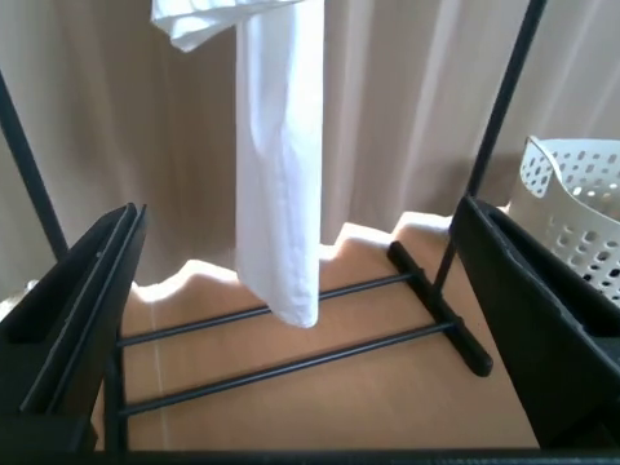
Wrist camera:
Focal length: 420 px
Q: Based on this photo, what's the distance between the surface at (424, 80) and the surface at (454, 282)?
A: 0.525 metres
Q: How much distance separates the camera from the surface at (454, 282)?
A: 1.152 metres
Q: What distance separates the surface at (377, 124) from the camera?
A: 1.045 metres
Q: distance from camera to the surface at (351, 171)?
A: 1.133 metres
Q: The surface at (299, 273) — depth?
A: 0.532 metres
